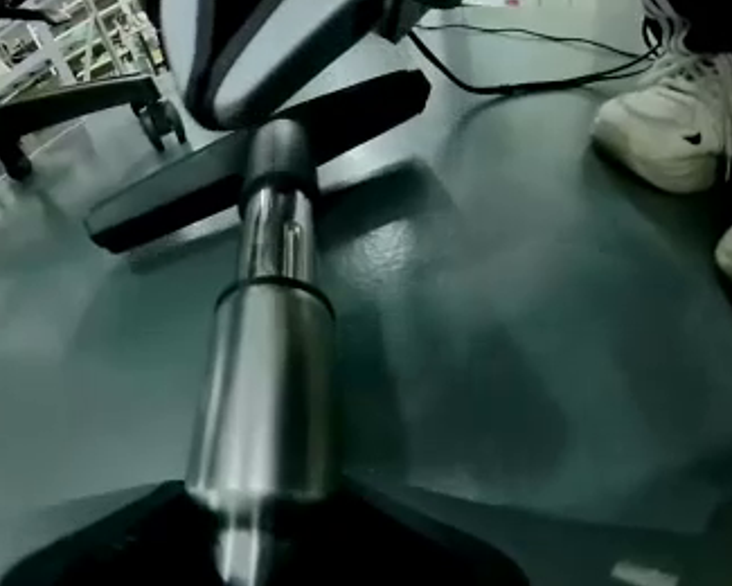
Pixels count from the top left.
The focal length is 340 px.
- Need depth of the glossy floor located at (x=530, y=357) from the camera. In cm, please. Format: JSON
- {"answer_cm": 15.3}
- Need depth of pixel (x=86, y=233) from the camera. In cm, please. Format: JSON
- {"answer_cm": 25.3}
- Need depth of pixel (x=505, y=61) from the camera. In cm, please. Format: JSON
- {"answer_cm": 50.2}
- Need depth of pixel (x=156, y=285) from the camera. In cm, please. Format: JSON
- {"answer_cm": 19.3}
